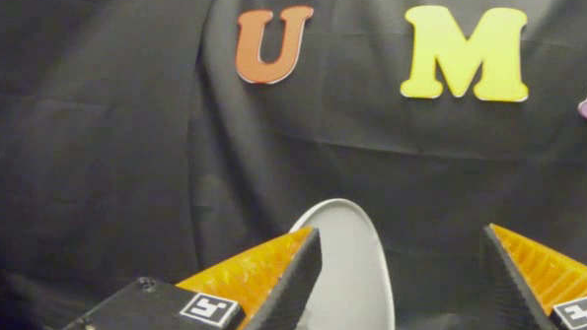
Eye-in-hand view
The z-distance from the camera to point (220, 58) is 1207 mm.
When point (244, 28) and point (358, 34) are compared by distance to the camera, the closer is point (358, 34).
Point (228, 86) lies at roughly 1216 mm from the camera.
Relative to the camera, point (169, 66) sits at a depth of 1142 mm.
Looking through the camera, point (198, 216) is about 1399 mm away.
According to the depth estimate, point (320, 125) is 1085 mm from the camera.
